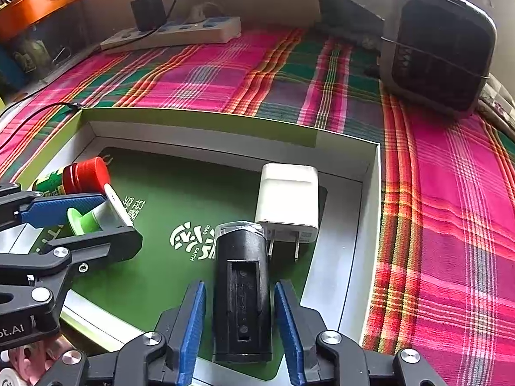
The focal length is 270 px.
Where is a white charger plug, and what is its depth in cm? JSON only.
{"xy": [287, 199], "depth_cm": 13.6}
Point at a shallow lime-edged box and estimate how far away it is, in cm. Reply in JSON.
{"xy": [222, 121], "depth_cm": 16.4}
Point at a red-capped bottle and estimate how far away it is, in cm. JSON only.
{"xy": [83, 177], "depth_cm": 15.5}
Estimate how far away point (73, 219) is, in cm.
13.5
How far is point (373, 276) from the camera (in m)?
0.10
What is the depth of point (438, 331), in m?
0.11
